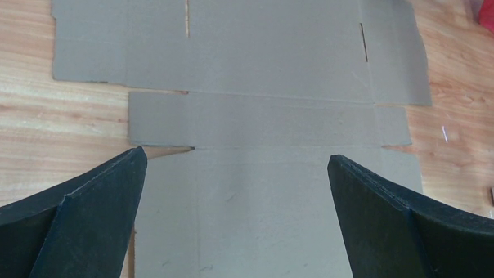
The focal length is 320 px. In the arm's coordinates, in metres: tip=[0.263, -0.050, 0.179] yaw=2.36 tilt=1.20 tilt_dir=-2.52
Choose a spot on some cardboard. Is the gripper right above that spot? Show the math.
Cardboard: at (195, 118)
Where the gripper would land: (165, 184)
Gap right in the picture ~ 0.024 m
Gap up in the picture ~ 0.067 m
Picture right, in the arm's axes = (cos(yaw), sin(yaw)) = (cos(2.36), sin(2.36)) = (-0.710, 0.704)
Picture up, in the arm's axes = (-sin(yaw), cos(yaw)) = (-0.704, -0.710)
Move = gap right * picture right + gap up * picture up = 0.024 * (-0.710, 0.704) + 0.067 * (-0.704, -0.710) = (-0.064, -0.031) m
New position = tip + move = (0.263, -0.050) + (-0.064, -0.031) = (0.199, -0.081) m
Distance to move = sqrt((-0.064)**2 + (-0.031)**2) = 0.071 m
Lined up (within 0.02 m)? 0.071 >= 0.02, so no
